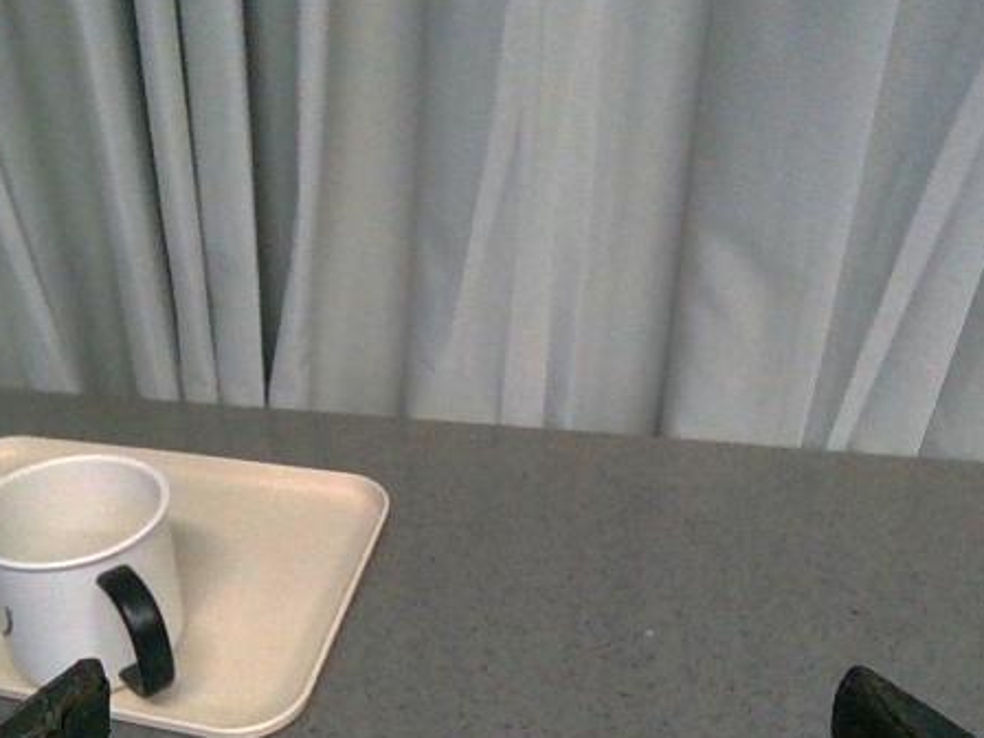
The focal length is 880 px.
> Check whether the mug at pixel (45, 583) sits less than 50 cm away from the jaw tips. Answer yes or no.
yes
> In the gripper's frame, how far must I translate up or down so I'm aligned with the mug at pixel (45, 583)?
16.0 cm down
